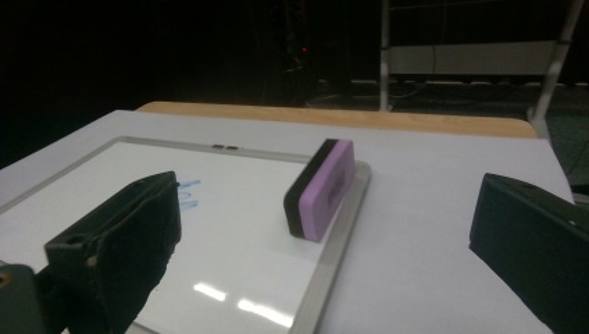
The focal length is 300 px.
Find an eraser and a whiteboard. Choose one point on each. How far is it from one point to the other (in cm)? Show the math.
Eraser: pixel (313, 198), depth: about 25.2 cm
Whiteboard: pixel (246, 283), depth: about 25.3 cm
Offset across the image: about 9.1 cm
Depth offset = 25.3 - 25.2 = 0.1 cm
Total distance = sqrt(offset across the image^2 + depth offset^2) = sqrt(9.1^2 + 0.1^2) = 9.1 cm
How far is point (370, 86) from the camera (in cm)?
201.6
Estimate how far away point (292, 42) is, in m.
1.954
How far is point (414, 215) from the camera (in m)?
0.295
